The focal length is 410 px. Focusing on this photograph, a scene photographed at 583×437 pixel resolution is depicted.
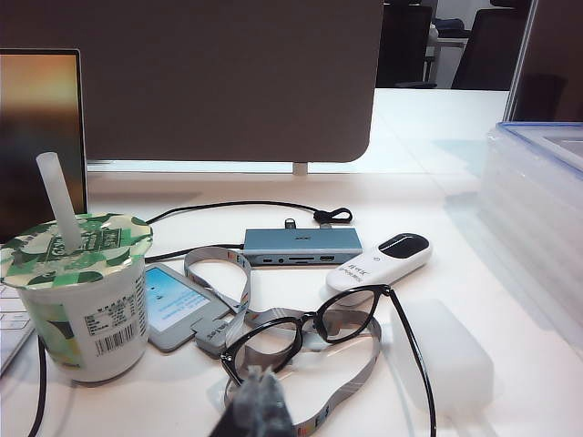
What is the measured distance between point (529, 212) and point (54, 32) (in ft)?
1.950

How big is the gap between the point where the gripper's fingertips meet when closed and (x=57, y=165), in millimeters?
195

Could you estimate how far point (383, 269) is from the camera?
1.224ft

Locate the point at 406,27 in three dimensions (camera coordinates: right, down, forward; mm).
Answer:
(749, -1292, 2839)

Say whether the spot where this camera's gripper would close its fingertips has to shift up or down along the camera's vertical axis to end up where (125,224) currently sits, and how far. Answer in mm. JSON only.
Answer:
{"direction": "up", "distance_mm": 32}

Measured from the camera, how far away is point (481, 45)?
207.4cm

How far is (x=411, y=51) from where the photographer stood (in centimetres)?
290.6

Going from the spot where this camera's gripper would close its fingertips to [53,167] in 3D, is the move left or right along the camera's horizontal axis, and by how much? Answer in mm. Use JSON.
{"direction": "left", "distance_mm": 125}

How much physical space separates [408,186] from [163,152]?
36.2cm

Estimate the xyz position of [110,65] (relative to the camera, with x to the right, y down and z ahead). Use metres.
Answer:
(-0.244, -0.199, 0.546)

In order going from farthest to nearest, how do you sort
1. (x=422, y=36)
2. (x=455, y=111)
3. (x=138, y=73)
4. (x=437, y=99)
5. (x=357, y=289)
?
(x=422, y=36) → (x=437, y=99) → (x=455, y=111) → (x=138, y=73) → (x=357, y=289)

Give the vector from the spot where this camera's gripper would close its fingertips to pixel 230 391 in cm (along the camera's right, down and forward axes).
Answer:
(-3.4, 7.6, 17.3)

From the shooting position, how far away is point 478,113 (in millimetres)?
1041

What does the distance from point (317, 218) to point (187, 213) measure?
0.162m

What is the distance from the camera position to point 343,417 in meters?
0.262

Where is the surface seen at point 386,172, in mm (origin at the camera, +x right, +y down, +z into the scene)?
(142, -71, 656)

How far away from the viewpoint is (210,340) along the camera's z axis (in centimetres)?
30.5

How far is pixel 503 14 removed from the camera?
1.962m

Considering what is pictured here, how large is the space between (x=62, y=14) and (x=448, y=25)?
3618mm

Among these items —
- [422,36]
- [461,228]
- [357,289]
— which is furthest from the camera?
[422,36]

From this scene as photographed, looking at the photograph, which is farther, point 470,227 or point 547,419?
point 470,227

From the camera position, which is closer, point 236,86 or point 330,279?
point 330,279

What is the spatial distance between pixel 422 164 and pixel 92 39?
1.695ft

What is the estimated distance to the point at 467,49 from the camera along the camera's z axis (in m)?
2.140

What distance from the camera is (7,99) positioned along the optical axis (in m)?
0.409
